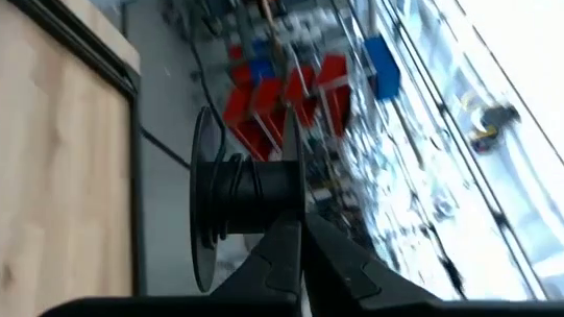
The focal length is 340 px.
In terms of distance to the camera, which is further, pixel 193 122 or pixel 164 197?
pixel 193 122

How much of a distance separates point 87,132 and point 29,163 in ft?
0.474

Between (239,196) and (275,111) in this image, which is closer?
(239,196)

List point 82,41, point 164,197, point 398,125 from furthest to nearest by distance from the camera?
point 398,125
point 164,197
point 82,41

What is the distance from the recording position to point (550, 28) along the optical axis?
310.1 centimetres

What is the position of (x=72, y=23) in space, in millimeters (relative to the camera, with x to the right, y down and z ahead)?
(-392, -252, 616)

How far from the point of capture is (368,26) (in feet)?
16.584

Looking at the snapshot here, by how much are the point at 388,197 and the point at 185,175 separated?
3.030m

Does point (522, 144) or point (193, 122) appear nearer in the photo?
point (193, 122)

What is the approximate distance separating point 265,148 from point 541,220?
3083 mm

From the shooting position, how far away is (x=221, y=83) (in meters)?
3.663

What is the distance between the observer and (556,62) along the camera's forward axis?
3.144m

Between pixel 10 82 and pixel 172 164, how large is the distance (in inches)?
84.37

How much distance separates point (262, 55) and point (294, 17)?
0.498m

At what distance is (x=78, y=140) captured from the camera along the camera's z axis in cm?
56.0

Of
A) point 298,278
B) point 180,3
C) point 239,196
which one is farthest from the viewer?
point 180,3

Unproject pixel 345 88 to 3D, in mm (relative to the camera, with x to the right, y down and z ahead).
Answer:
(611, -680, 3312)

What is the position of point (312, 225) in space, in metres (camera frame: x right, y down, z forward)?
(0.008, 0.018, 0.092)

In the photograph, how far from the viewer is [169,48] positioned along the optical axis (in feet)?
10.427

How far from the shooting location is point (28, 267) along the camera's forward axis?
40.2 centimetres

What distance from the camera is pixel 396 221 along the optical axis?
4591 mm

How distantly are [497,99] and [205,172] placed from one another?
4.521m

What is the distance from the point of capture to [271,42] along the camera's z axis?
3.511 m
